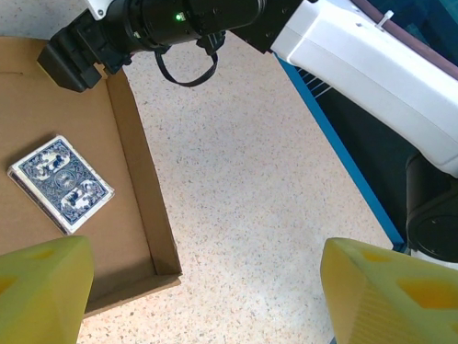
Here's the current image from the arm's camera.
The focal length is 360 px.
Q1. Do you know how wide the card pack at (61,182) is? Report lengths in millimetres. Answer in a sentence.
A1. A grasp on the card pack at (61,182) requires a jaw opening of about 90 millimetres.

